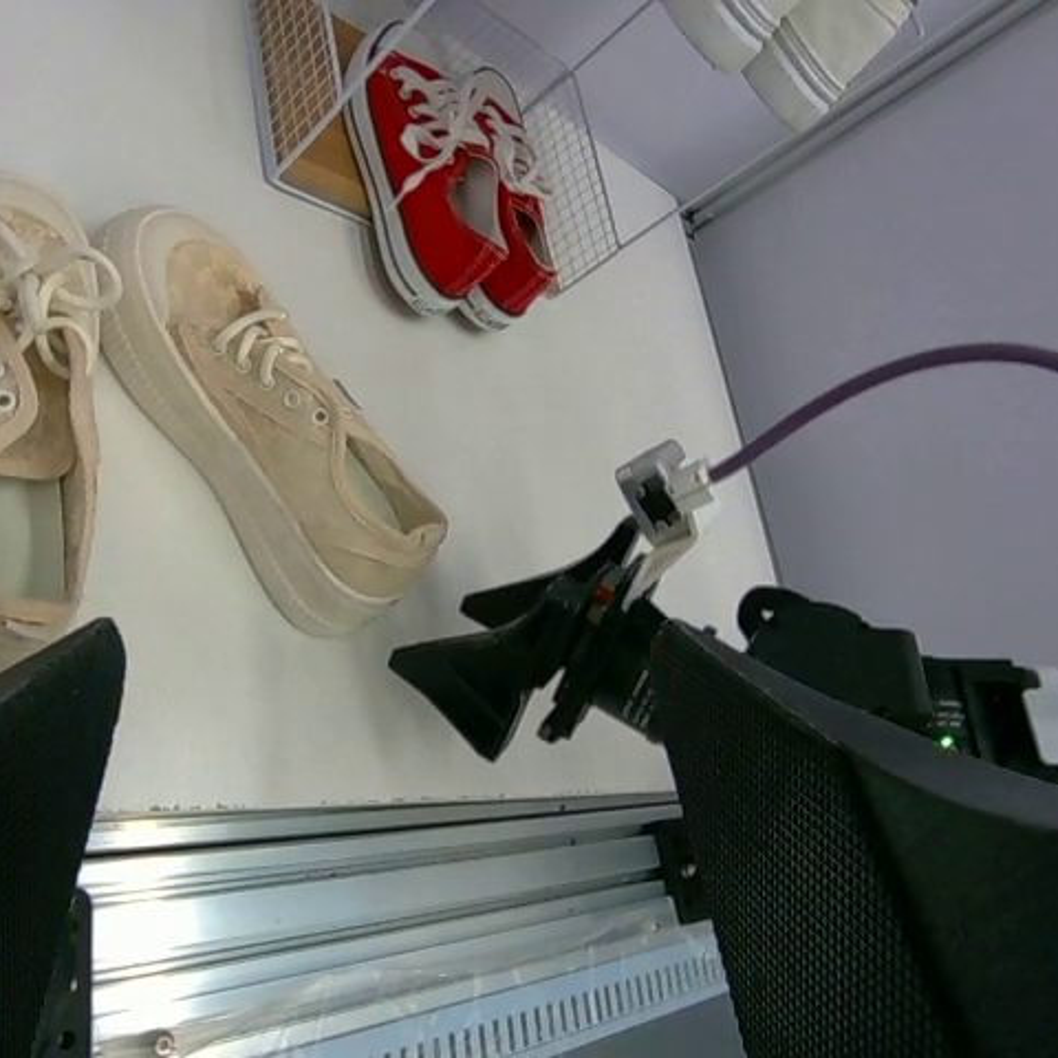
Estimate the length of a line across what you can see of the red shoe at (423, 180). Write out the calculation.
True size: about 9.1 cm
Opposite edges: (369, 196), (493, 162)
Size in the image = sqrt((493 - 369)^2 + (196 - 162)^2) = 129 px
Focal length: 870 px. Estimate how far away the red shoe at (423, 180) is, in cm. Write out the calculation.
Depth = focal length * true size / size in the image = 870 * 9.1 / 129 = 61.4 cm
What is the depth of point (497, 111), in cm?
66.4
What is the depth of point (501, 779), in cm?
53.7
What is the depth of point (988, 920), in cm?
6.6
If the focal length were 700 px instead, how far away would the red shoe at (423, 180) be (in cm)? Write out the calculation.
Depth = focal length * true size / size in the image = 700 * 9.1 / 129 = 49.4 cm
